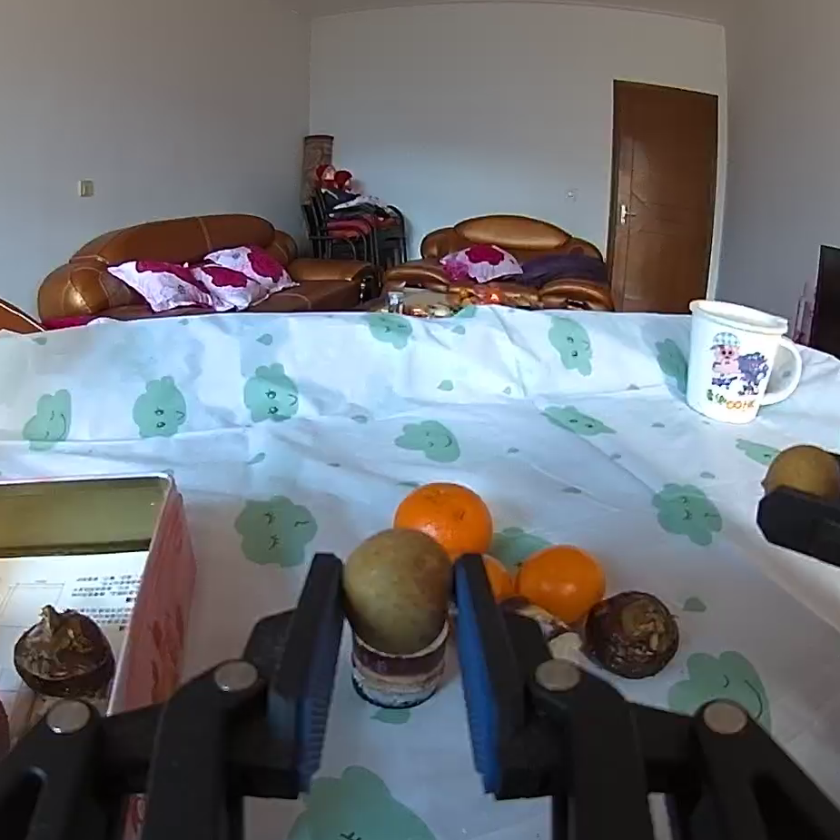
(1) If a crop box centered on the small brown-green round fruit at pixel x=395, y=573 were slid until it was centered on the dark brown fruit at pixel x=632, y=635, would it slide left or right?
Solution: right
(2) The arm sets a ruler down so it separates the dark brown fruit at pixel x=632, y=635 from the small brown-green round fruit at pixel x=395, y=573. Which side of the ruler is the small brown-green round fruit at pixel x=395, y=573 on in the image, left or right?
Solution: left
